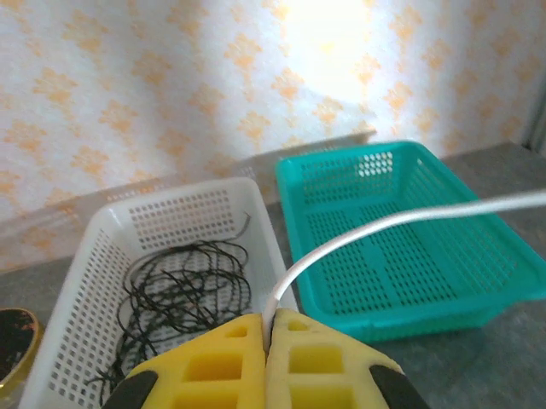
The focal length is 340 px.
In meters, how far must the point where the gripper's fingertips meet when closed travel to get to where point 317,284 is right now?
0.410

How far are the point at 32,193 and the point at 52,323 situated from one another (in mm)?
306

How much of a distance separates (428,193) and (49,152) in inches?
24.45

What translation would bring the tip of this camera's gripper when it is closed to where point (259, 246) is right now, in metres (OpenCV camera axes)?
(-0.014, 0.024, 0.381)

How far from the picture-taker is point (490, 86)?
676 mm

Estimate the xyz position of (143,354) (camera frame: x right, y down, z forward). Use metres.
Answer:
(-0.158, 0.188, 0.420)

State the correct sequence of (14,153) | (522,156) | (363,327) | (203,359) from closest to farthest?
(203,359) < (363,327) < (14,153) < (522,156)

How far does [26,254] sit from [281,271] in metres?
0.531

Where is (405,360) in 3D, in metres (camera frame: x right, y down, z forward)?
(0.161, 0.183, 0.393)

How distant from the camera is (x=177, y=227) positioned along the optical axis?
57.4 centimetres

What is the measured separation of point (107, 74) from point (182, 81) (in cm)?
10.8

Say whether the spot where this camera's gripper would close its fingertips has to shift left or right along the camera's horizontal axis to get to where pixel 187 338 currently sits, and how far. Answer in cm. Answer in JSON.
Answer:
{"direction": "left", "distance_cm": 10.8}

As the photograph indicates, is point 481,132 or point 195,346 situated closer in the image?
point 195,346

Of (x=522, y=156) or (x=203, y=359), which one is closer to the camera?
(x=203, y=359)

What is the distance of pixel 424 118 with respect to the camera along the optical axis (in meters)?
0.680

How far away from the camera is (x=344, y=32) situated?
550 millimetres

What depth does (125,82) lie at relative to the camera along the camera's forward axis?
0.511 m

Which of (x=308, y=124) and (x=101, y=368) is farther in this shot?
(x=308, y=124)

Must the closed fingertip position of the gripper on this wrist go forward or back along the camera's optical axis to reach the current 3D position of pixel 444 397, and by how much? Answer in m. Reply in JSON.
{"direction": "forward", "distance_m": 0.263}

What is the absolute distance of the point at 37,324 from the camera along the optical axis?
47.5 centimetres

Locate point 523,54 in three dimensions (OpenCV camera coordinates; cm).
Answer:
(49.9, -29.7, 65.3)

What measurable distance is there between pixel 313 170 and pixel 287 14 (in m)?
0.255

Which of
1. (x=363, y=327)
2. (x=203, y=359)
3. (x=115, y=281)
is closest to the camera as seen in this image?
(x=203, y=359)

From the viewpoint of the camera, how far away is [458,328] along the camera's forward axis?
405 mm

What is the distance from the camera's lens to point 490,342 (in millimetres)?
398

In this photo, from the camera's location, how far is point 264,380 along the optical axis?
0.062 meters

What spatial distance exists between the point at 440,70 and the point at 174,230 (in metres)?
0.574
